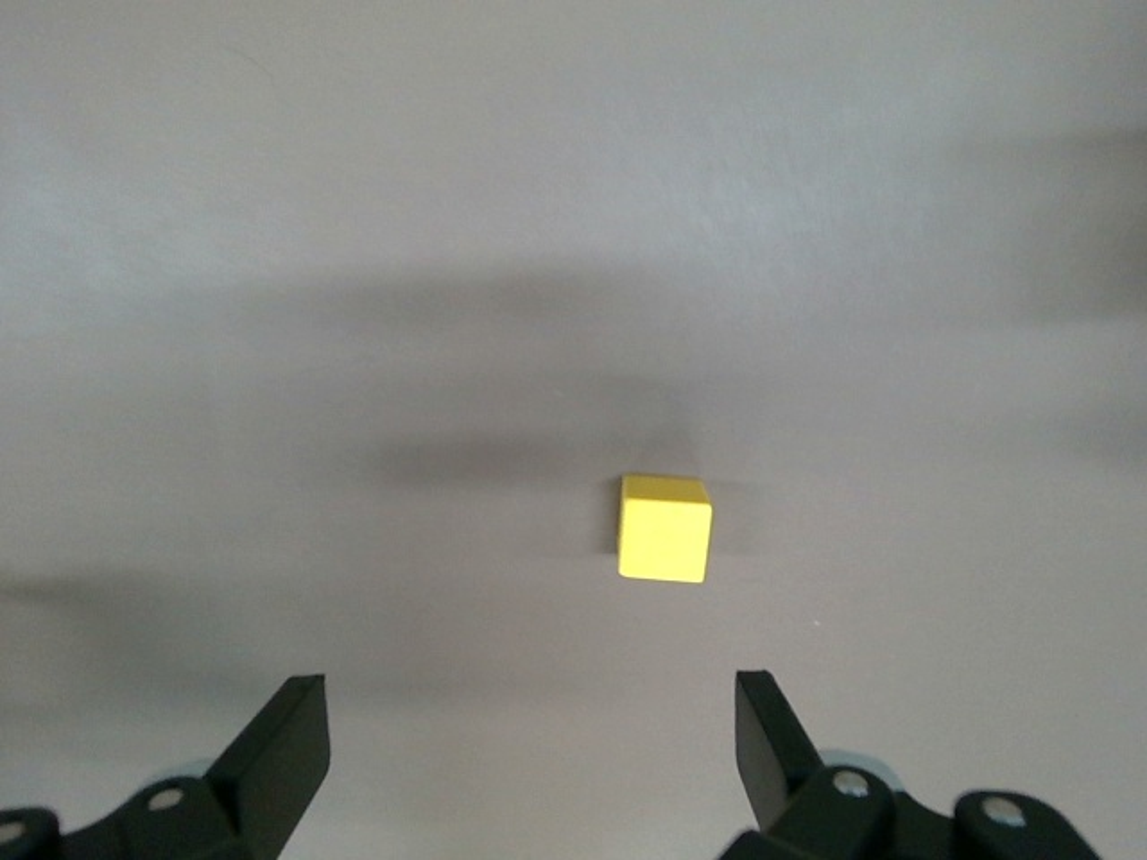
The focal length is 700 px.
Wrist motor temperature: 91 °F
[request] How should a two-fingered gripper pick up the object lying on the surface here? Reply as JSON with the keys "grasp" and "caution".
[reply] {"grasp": "Close the fingers on two opposite flat sides", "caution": "Line up with the faces first so it doesn't twist or slip"}
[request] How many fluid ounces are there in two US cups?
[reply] Two US cups hold 16 US fluid ounces.
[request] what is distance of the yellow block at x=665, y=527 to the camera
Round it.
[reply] around 40cm
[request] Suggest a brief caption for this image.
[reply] Yellow cube before an open gripper
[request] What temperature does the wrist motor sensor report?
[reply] 91 °F
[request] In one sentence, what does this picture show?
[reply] A yellow cube sits alone on a plain grey surface, with the two black fingers of an open gripper at the bottom of the view.
